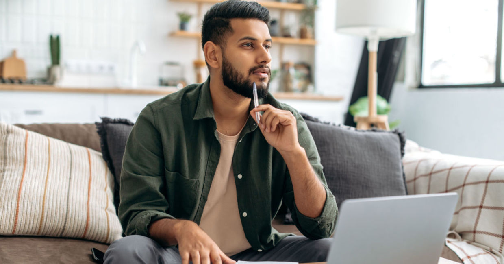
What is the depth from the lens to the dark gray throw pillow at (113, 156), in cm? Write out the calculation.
Opposite edges: (132, 122), (116, 210)
Real size across the view ≈ 35.9 cm
Apparent size = √((132 − 116)² + (210 − 122)²) = 89 px
Focal length ≈ 470 px
Depth = focal length × real size ÷ apparent size = 470 × 35.9 ÷ 89 = 189.6 cm
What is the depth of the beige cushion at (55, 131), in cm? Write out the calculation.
Opposite edges: (15, 124), (101, 150)
Real size across the view ≈ 37.1 cm
Apparent size = √((101 − 15)² + (150 − 124)²) = 90 px
Depth = focal length × real size ÷ apparent size = 470 × 37.1 ÷ 90 = 193.7 cm
